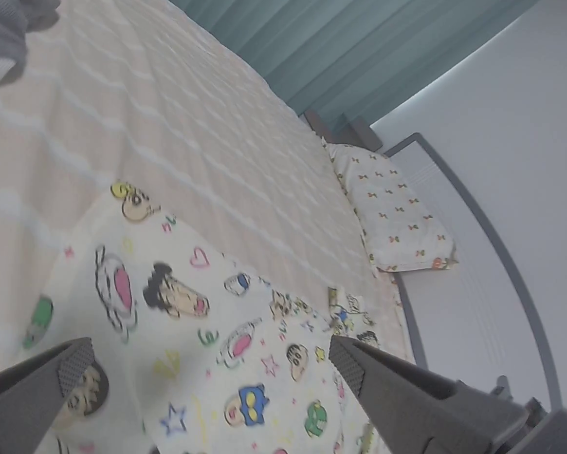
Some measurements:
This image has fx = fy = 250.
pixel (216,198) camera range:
12.5 in
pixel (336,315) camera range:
16.8 in
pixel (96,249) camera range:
5.8 in
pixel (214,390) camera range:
7.4 in
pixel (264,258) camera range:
13.5 in
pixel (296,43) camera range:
45.9 in
